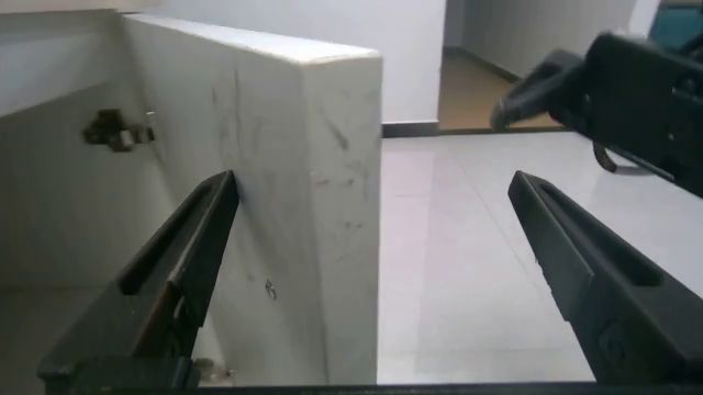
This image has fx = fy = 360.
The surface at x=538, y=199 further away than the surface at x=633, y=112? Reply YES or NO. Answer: NO
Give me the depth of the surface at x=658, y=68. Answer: 162 mm
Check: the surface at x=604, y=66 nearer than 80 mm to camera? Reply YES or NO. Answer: NO
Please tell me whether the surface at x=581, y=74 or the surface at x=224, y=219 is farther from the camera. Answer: the surface at x=581, y=74
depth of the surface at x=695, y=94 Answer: 156 mm
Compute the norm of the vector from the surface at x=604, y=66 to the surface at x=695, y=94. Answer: 38 mm
